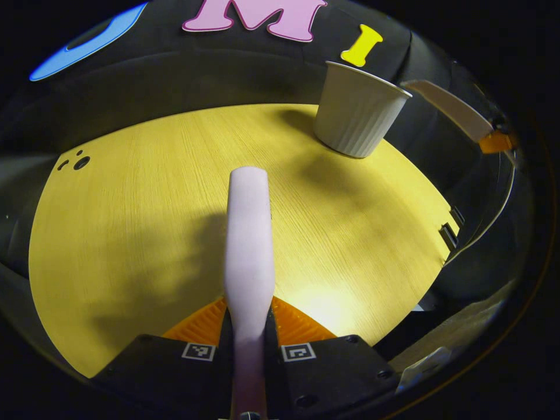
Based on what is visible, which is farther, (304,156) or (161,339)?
(304,156)

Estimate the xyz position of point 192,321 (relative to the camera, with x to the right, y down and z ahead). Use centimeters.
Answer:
(-5.2, 8.2, 8.9)

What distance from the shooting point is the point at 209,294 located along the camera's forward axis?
0.609 ft

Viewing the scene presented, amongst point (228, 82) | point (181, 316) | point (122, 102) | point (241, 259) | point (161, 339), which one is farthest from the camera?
point (228, 82)

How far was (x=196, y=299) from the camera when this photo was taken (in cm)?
17.7

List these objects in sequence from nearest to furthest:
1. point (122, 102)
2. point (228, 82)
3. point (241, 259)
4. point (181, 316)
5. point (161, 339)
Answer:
1. point (161, 339)
2. point (241, 259)
3. point (181, 316)
4. point (122, 102)
5. point (228, 82)

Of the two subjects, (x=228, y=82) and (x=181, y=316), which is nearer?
(x=181, y=316)

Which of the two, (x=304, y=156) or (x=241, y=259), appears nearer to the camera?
(x=241, y=259)

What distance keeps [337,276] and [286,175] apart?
0.208m

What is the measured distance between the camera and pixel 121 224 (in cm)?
20.1

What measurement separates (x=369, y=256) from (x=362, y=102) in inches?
12.66

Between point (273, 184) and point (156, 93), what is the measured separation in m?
0.377

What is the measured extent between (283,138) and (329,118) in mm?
122

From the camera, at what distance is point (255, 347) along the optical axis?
0.087 metres

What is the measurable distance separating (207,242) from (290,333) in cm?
17.4

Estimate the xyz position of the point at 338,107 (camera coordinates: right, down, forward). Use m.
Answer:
(0.135, -0.245, 0.329)

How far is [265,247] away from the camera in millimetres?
118

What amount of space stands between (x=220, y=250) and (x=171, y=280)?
0.254ft

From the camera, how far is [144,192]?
0.241 m

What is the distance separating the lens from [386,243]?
0.289m

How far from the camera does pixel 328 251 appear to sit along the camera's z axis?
256mm

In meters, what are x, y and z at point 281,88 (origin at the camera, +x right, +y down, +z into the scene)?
(0.026, -0.425, 0.464)

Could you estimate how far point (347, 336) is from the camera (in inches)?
2.91
